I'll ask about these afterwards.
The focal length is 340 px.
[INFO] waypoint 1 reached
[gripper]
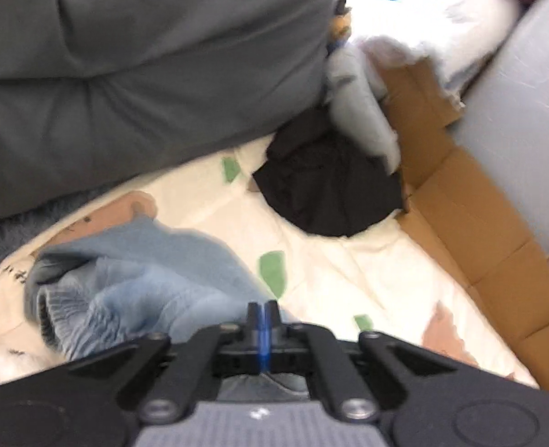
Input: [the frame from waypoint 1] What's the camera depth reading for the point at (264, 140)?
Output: around 0.603 m
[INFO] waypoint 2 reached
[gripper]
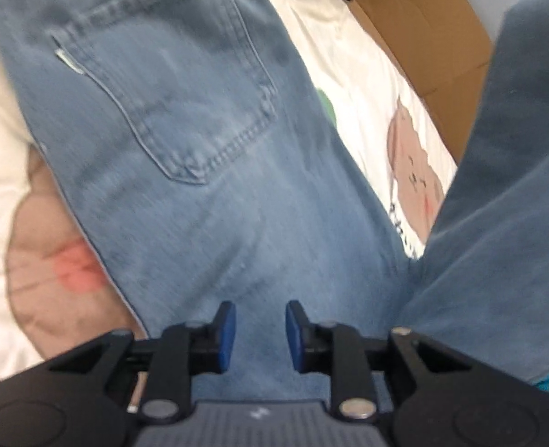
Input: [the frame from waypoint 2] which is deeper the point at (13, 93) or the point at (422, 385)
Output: the point at (13, 93)
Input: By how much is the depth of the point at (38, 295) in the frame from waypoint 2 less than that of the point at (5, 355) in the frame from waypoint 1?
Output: 0.066 m
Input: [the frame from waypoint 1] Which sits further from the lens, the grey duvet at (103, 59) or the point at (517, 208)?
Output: the point at (517, 208)
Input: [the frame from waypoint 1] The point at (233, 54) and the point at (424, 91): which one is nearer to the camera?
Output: the point at (233, 54)
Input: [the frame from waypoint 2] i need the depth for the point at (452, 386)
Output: around 0.060 m
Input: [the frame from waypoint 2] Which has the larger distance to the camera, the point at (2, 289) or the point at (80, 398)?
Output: the point at (2, 289)
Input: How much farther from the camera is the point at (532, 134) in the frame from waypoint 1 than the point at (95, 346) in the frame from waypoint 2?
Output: 0.501 m
